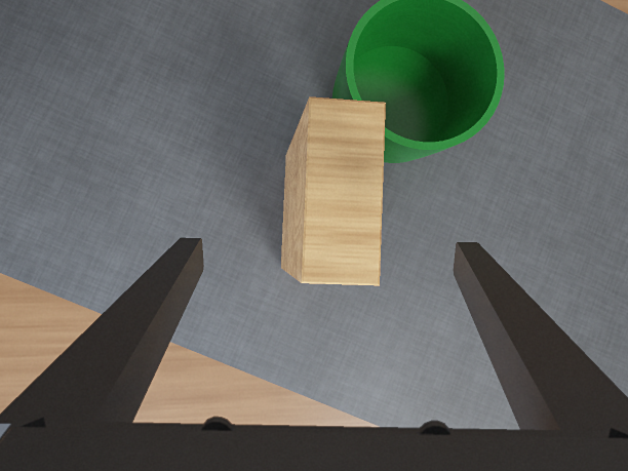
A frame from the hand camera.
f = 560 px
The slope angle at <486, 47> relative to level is 87 degrees.
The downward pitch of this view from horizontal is 83 degrees.
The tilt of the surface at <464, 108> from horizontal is 87 degrees.
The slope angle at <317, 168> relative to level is 0 degrees.
